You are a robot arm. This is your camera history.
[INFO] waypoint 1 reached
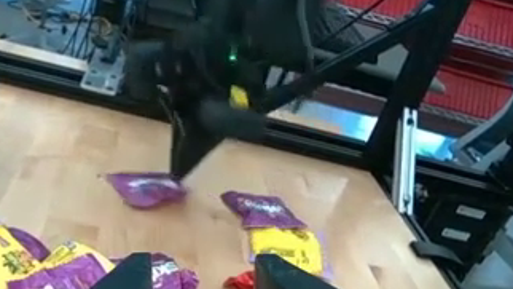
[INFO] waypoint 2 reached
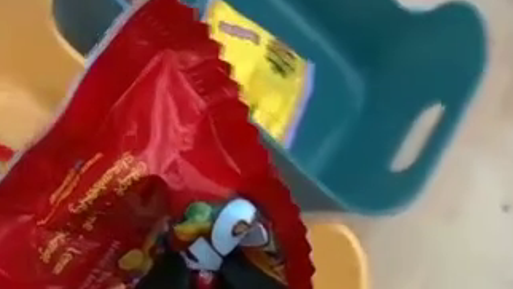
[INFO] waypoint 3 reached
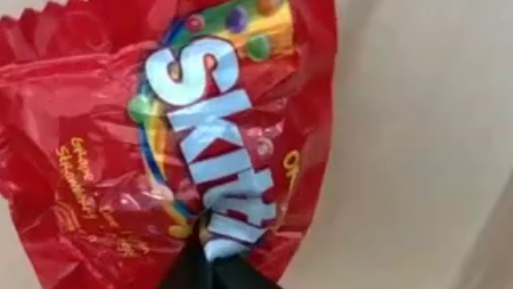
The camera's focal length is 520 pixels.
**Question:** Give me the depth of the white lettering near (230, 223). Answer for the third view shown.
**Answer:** 0.103 m

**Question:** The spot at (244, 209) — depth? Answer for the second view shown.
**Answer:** 0.102 m

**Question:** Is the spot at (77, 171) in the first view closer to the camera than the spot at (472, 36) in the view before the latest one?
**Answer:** no

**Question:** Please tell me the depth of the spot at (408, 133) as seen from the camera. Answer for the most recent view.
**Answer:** 0.126 m

